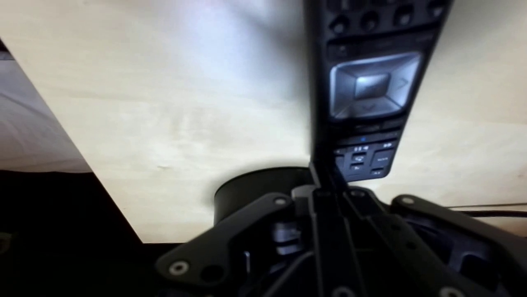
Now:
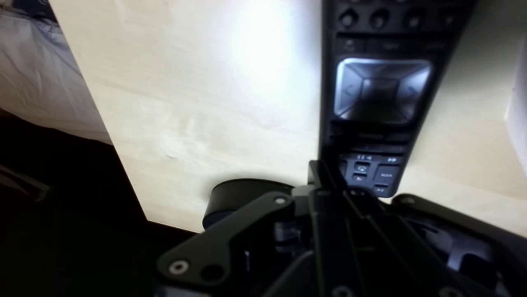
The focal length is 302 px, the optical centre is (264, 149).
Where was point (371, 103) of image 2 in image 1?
moved
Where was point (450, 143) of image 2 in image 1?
[480, 80]
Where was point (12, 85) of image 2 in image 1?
out of view
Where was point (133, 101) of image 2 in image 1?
[109, 110]
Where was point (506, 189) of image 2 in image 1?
out of view
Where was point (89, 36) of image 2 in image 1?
[38, 36]
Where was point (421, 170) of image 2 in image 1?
[446, 118]
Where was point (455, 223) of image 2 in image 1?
on the gripper
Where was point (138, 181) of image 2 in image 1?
[127, 203]
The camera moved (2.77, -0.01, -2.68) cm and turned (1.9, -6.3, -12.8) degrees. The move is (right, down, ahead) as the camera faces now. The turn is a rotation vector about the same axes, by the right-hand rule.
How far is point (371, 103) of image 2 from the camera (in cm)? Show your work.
In image 1: it moved, so can't triangulate
Depth ≈ 12.6 cm
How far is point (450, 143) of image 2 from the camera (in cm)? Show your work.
In image 1: (480, 80)
Lens distortion: small
Without the rotation = (480, 80) rotated by (-1.9, 6.3, 12.8) degrees = (543, 142)
Disparity in x = 543 - 450 = 93 px
Pixels from centre = 543 - 264 = 279 px
Depth = (focal length · move right - pixels from centre · move ahead) / disparity = (302 · 2.77 - 279 · (-2.68)) / 93 = (836.54 - (-747.72)) / 93 = 1584.26 / 93 = 17.0 cm
